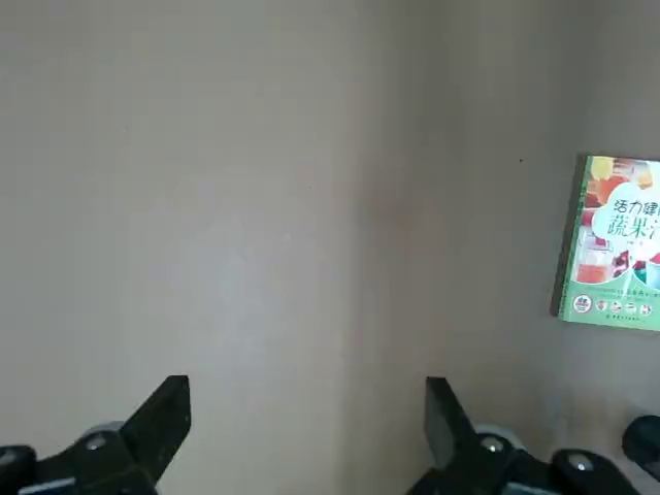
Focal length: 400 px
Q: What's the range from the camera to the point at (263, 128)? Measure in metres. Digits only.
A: 0.543
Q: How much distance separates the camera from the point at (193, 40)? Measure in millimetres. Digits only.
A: 524
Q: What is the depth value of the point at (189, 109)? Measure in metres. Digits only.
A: 0.537
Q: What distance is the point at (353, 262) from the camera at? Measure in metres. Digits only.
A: 0.574
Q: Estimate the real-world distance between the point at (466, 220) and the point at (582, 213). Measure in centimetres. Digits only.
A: 16.5
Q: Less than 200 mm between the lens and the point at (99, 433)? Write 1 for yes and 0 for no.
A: 1
